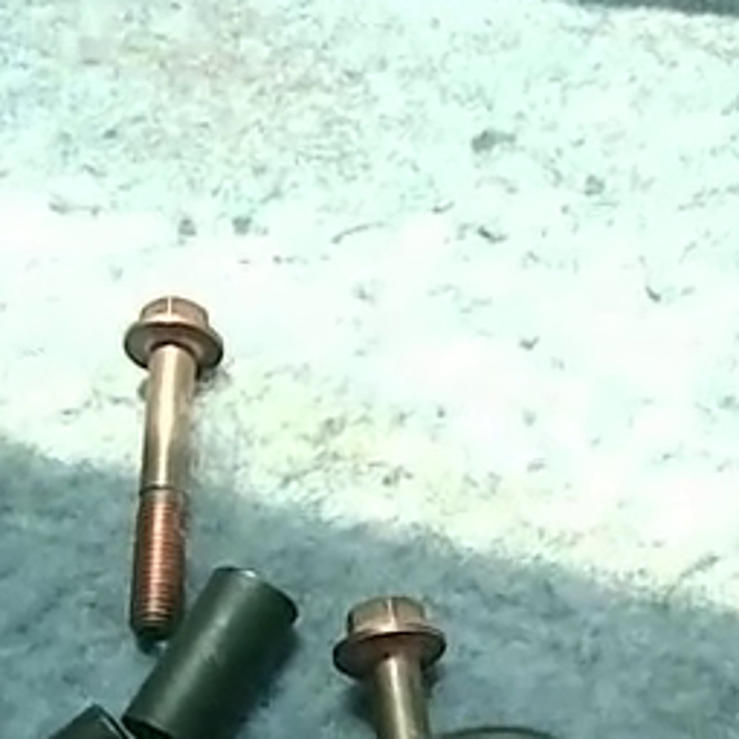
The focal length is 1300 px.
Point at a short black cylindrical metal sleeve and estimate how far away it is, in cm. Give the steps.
Pixel: (215, 667)
Edge pixels: (171, 640), (257, 695)
Apparent span = √((257 − 171)² + (695 − 640)²) = 102 px
True span ≈ 1.8 cm
Depth = focal length × true span ÷ apparent span = 1300 × 1.8 ÷ 102 = 22.9 cm
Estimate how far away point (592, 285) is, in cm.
29.3
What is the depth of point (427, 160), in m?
0.32
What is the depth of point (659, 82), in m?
0.33
